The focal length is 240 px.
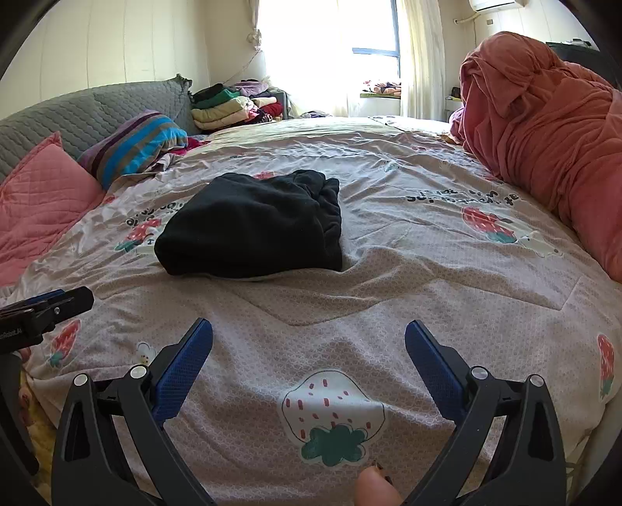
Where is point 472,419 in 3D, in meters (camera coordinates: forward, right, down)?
(0.042, 0.045, 0.044)

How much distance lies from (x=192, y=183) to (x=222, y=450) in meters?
0.578

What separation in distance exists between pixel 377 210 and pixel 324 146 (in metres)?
0.439

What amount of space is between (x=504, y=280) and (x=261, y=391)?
226 millimetres

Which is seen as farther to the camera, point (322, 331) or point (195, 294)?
point (195, 294)

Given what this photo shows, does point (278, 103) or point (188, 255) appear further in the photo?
point (278, 103)

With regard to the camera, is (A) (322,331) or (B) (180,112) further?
(B) (180,112)

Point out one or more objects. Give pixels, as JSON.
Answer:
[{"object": "grey headboard", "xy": [78, 113]}]

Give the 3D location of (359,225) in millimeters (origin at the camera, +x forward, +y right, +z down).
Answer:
(303, 65, -40)

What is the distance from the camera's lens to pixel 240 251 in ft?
0.691

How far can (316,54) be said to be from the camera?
6.679 ft

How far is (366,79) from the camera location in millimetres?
2338

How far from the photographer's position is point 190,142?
1.075 meters

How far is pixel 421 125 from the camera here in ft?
3.702

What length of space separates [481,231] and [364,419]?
28.9 centimetres

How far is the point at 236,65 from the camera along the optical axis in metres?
2.034

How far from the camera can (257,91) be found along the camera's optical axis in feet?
6.316

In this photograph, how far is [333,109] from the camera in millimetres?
2422
